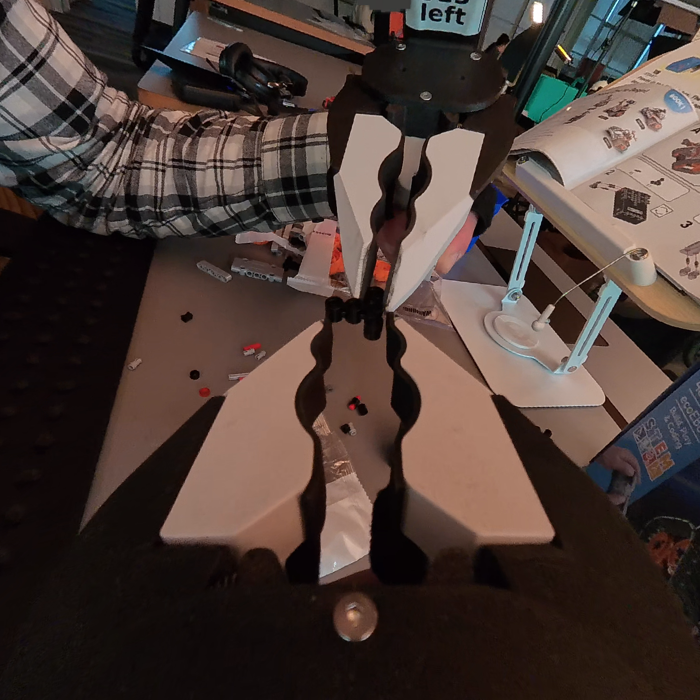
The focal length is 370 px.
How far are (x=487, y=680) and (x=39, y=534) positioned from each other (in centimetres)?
24.0

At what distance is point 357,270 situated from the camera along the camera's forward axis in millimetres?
153

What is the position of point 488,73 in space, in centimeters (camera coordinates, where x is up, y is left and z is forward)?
(14.0, -7.1, 19.1)

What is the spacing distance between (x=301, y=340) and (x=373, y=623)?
0.08 m

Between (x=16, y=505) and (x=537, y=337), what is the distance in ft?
1.69

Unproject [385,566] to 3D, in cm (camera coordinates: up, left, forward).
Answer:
(-14.1, -2.4, 24.1)

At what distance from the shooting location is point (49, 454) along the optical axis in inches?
8.80

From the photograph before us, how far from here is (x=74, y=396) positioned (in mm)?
254

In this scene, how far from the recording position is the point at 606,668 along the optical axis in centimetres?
4.3

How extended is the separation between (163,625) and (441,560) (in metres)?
0.04

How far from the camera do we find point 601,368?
49.1cm

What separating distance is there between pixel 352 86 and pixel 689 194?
0.30 m

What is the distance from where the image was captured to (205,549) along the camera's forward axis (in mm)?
61

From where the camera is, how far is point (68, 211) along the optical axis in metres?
0.35

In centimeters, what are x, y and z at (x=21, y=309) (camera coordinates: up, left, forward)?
(3.0, 24.7, 28.9)

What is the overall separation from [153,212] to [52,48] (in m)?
0.12

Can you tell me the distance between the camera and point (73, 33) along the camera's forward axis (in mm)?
3355

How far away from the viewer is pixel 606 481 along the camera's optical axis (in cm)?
31.9
